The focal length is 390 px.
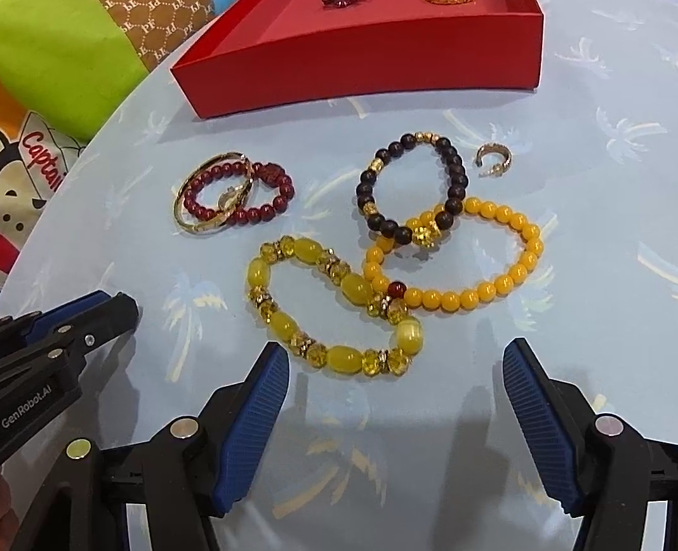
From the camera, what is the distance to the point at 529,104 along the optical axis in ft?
0.616

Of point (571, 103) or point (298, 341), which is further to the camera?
point (571, 103)

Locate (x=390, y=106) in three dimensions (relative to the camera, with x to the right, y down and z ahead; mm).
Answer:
(28, -99, 215)

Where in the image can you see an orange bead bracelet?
[476,261]

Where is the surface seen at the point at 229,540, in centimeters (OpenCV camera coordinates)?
(-4.7, 10.4, 12.6)

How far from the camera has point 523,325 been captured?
135 mm

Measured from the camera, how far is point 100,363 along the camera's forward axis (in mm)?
187

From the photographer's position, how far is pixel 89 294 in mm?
196

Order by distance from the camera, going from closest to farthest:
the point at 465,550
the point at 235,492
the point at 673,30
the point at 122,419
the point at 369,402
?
1. the point at 235,492
2. the point at 465,550
3. the point at 369,402
4. the point at 122,419
5. the point at 673,30

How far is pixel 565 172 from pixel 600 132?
0.135 ft

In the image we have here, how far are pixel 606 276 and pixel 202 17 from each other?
525 millimetres

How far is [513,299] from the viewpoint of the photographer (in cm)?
14.1

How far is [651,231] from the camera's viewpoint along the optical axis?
133mm

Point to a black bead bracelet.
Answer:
(412,192)

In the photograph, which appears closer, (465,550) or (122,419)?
(465,550)

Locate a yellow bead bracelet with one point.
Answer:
(330, 305)

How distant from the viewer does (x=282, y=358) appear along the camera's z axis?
118 mm

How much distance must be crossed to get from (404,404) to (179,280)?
0.131 m

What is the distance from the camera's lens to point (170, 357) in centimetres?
17.6

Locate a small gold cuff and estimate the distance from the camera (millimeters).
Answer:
(495, 159), 177 millimeters

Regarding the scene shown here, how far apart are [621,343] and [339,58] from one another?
205 mm
